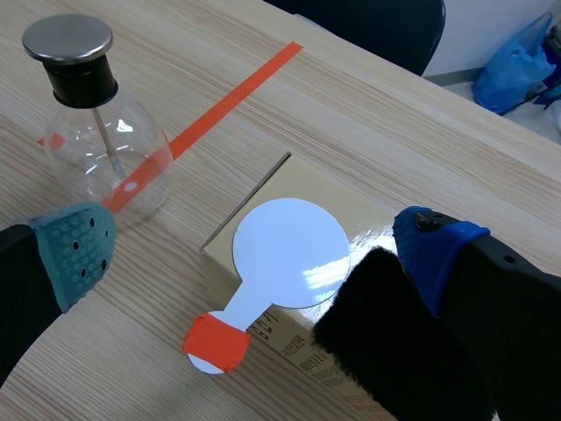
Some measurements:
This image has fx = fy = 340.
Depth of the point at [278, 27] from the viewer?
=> 20.6 inches
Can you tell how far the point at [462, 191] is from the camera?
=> 15.5 inches
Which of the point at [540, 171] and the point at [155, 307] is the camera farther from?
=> the point at [540, 171]
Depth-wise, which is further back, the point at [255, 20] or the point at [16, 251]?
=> the point at [255, 20]
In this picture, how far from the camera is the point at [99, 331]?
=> 10.7 inches
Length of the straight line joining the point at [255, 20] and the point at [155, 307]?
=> 17.6 inches
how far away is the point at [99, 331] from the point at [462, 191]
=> 15.4 inches
